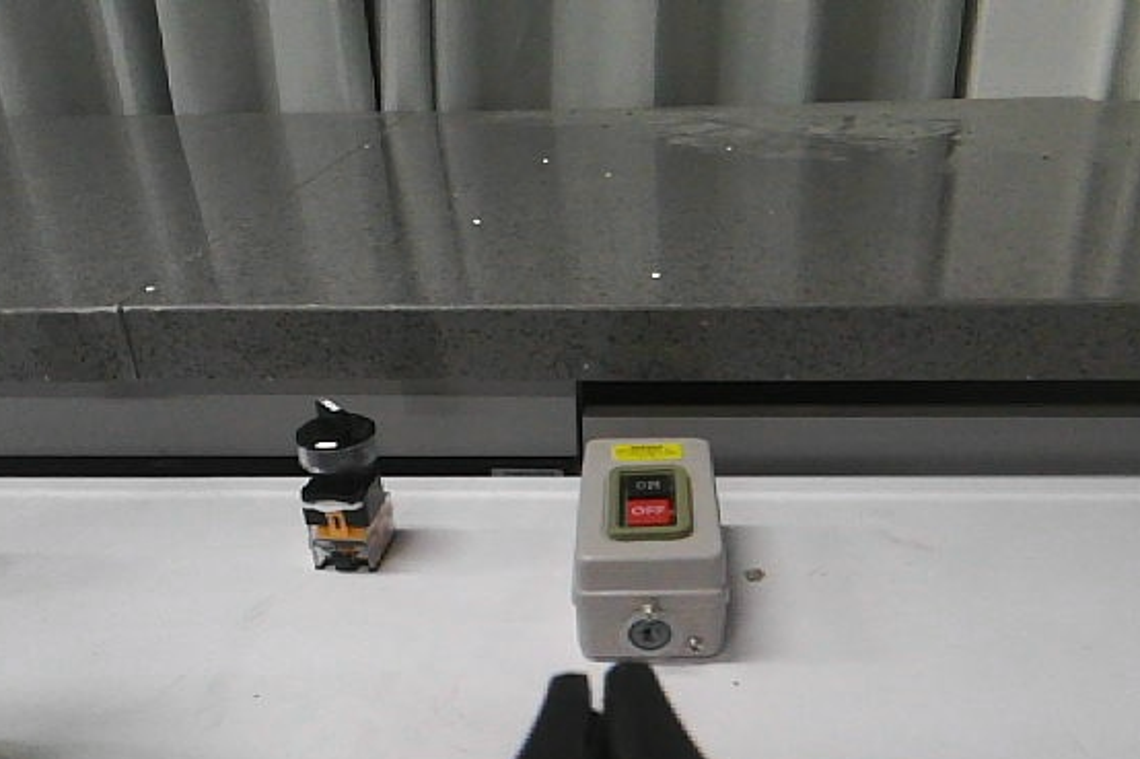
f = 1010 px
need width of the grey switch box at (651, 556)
approx. 5.5 cm
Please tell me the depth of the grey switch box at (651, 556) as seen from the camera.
approx. 37.5 cm
